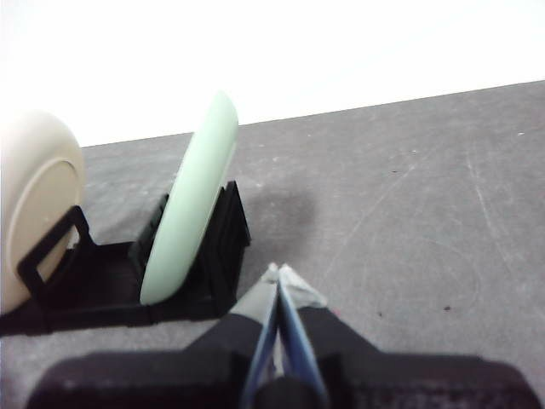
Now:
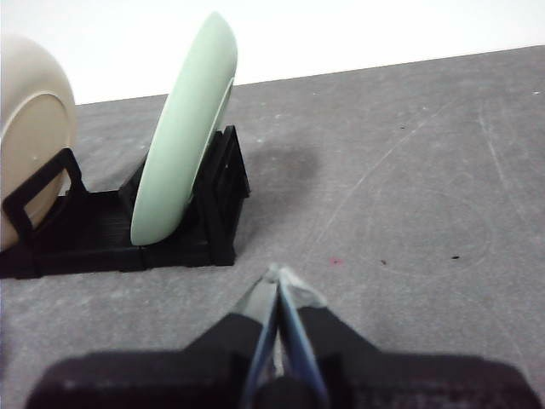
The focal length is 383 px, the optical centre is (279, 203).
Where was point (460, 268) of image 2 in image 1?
[451, 320]
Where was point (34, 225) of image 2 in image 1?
[45, 279]
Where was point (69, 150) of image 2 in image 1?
[78, 207]
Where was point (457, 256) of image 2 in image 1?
[449, 307]
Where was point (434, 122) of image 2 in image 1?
[424, 165]
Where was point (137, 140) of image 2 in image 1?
[140, 185]
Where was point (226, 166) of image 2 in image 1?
[229, 221]
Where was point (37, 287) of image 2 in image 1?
[49, 344]
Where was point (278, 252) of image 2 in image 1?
hidden
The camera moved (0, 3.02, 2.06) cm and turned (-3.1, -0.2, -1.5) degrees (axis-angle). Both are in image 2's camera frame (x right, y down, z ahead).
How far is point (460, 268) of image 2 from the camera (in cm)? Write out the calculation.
In image 1: (451, 320)
Lens distortion: small
Without the rotation = (451, 320) rotated by (3.1, 0.2, 1.5) degrees = (447, 302)
Parallax in y = 302 - 268 = 34 px
Pixels from centre = 302 - 203 = 99 px
Depth = (focal length · move down - pixels from centre · move ahead) / parallax = (383 · 3.02 - 99 · 2.06) / 34 = (1156.66 - 203.94) / 34 = 952.72 / 34 = 28.0 cm
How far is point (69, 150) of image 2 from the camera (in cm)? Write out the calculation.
In image 1: (78, 207)
Lens distortion: small
Without the rotation = (78, 207) rotated by (3.1, 0.2, 1.5) degrees = (80, 181)
Parallax in y = 181 - 150 = 31 px
Pixels from centre = 181 - 203 = -22 px
Depth = (focal length · move down - pixels from centre · move ahead) / parallax = (383 · 3.02 - (-22) · 2.06) / 31 = (1156.66 - (-45.32)) / 31 = 1201.98 / 31 = 38.8 cm
